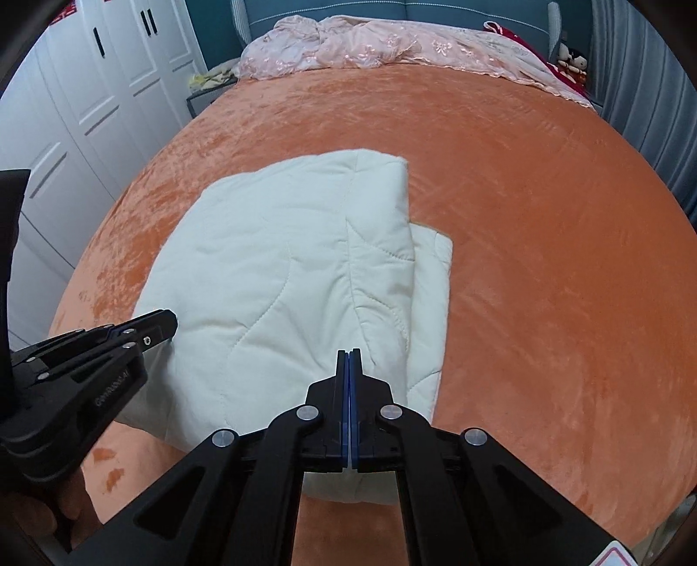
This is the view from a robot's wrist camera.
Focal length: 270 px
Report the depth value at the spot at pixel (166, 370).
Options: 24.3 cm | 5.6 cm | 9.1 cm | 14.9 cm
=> 14.9 cm
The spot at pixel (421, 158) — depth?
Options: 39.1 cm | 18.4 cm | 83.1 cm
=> 39.1 cm
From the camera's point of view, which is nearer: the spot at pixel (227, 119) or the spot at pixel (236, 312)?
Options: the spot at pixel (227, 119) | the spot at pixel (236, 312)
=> the spot at pixel (236, 312)
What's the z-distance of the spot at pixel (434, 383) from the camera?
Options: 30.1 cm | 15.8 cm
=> 15.8 cm
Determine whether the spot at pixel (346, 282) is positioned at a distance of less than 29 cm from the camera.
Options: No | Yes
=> Yes
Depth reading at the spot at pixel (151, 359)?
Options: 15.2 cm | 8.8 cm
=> 15.2 cm
